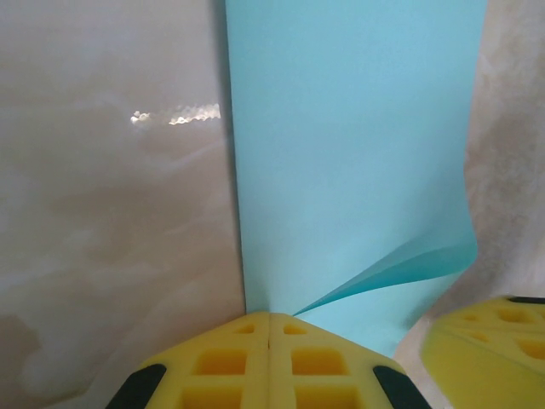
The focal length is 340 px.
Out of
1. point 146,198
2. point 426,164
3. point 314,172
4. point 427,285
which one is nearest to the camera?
point 146,198

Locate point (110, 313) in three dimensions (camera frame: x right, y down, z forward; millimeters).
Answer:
(-33, 22, 70)

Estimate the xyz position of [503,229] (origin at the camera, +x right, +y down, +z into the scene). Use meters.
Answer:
(0.115, 0.011, 0.161)

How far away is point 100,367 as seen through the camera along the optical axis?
0.07 metres

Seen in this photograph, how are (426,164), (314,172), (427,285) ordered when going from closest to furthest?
1. (314,172)
2. (426,164)
3. (427,285)

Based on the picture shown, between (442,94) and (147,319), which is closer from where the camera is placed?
(147,319)

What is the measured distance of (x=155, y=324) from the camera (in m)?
0.08

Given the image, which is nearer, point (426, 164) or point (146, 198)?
point (146, 198)

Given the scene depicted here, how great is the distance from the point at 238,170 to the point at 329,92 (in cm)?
3.1

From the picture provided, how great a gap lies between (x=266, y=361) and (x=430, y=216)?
0.09 metres

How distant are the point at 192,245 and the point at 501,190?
0.471 feet

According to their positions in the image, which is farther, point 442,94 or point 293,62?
point 442,94

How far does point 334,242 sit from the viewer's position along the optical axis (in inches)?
3.92

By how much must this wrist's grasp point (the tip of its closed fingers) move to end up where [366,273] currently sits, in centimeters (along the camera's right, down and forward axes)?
(3.3, -1.2, 1.8)

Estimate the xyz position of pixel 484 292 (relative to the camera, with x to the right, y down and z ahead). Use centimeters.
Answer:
(11.0, 4.3, 16.7)

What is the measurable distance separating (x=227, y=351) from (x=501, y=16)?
5.52 inches

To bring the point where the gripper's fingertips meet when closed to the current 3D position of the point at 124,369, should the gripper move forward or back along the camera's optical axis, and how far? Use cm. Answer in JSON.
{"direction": "back", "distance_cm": 1.9}

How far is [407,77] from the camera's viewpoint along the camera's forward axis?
3.85 inches

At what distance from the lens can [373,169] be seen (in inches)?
3.95

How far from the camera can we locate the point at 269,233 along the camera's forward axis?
86 mm

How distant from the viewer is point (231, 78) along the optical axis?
2.79 inches

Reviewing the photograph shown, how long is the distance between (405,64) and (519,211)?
0.12 meters

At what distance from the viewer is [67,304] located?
0.214 feet

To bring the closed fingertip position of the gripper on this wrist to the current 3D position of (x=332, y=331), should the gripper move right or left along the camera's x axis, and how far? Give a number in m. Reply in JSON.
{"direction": "right", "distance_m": 0.021}

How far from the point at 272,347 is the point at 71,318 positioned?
4.1 centimetres

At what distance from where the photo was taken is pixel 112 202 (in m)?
0.07

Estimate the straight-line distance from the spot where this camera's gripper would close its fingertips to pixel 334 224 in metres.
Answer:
0.04
